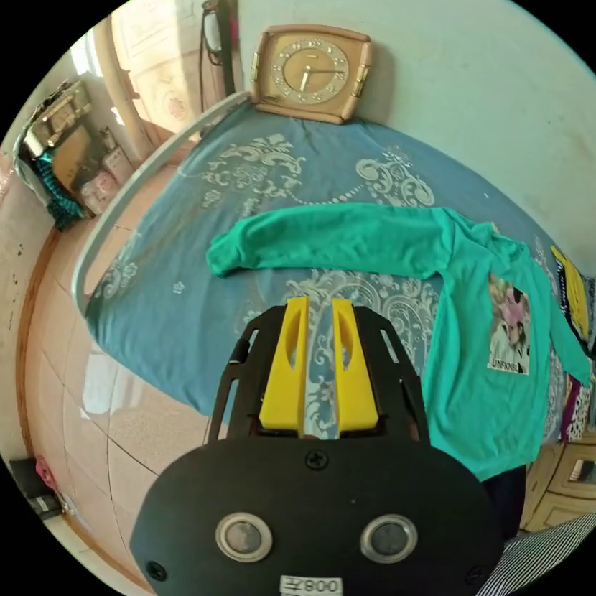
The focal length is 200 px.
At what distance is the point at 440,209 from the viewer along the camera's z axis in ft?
1.48

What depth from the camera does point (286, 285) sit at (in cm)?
39.9

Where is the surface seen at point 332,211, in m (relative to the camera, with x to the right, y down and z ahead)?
(0.075, -0.197, 0.431)

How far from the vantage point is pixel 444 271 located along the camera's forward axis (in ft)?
1.32

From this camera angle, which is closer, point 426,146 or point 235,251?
point 235,251

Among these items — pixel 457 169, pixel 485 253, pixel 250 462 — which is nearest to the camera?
pixel 250 462

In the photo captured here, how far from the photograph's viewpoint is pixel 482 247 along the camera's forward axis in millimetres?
434

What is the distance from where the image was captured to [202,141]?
536 mm

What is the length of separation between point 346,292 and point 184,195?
49.7 centimetres

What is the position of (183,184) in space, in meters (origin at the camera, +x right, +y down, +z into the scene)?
(-0.333, -0.324, 0.480)

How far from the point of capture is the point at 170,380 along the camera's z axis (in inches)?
13.49

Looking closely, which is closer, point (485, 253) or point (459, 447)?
point (459, 447)

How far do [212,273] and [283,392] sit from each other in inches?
15.23

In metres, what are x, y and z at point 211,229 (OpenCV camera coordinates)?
(-0.203, -0.160, 0.437)

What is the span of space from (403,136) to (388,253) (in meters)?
0.61

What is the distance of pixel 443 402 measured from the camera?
317 mm

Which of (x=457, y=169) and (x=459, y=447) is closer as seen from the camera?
(x=459, y=447)

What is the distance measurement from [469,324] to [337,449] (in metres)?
0.52

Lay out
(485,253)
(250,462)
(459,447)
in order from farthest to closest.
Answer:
(485,253)
(459,447)
(250,462)

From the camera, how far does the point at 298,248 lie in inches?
16.33

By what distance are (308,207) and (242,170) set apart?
0.810 feet

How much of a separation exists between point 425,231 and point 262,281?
41.9cm

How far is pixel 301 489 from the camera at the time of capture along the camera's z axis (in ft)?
0.12
